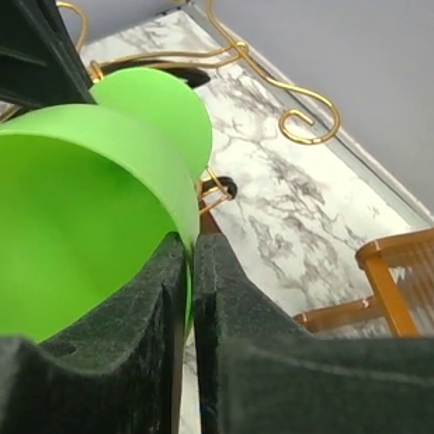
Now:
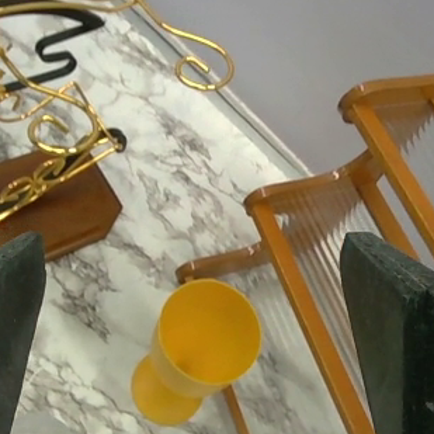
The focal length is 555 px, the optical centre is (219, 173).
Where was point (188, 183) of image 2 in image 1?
[301, 229]
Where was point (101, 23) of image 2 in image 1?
[208, 78]
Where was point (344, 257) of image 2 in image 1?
on the gripper
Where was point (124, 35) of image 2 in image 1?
[236, 80]
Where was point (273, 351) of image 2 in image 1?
hidden
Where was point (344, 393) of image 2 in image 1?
out of view
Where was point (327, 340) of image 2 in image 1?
out of view
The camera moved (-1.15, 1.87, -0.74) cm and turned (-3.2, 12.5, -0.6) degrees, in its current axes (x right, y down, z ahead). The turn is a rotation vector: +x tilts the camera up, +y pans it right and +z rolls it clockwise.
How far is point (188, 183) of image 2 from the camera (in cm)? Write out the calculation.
Same point in image 1: (301, 229)
Lens distortion: small
Corrected for the turn = (301, 229) rotated by (3.2, -12.5, 0.6) degrees = (179, 198)
Parallax in y = 198 - 183 = 15 px
Pixels from centre = 198 - 173 = 25 px
Depth = (focal length * move down - pixels from centre * move ahead) / parallax = (555 * 1.87 - 25 * (-0.74)) / 15 = (1037.85 - (-18.5)) / 15 = 1056.35 / 15 = 70.4 cm
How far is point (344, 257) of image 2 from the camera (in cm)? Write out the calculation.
Same point in image 1: it moves with the camera, so can't triangulate
Depth by eye ≈ 14.6 cm
